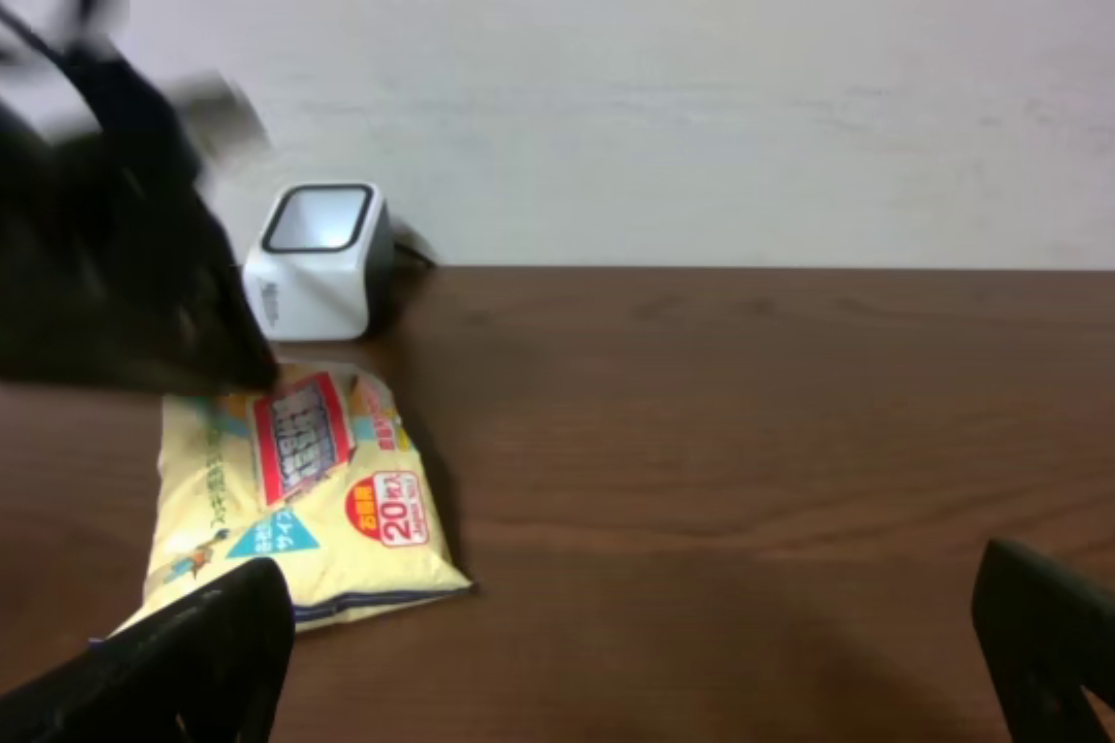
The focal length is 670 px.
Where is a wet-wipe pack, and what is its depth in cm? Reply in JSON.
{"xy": [288, 465], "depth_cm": 31.1}
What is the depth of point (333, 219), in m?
0.508
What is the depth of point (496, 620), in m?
0.284
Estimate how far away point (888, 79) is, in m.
0.517
